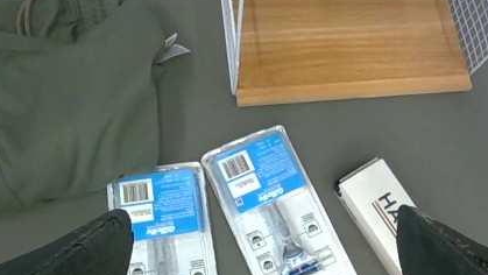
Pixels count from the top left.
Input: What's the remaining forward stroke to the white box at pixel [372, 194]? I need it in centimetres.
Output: 20.5
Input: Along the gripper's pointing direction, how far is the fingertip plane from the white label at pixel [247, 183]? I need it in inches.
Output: 8.5
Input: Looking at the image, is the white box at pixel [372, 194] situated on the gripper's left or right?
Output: right
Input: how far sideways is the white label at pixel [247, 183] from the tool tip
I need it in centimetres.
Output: 1.6 left
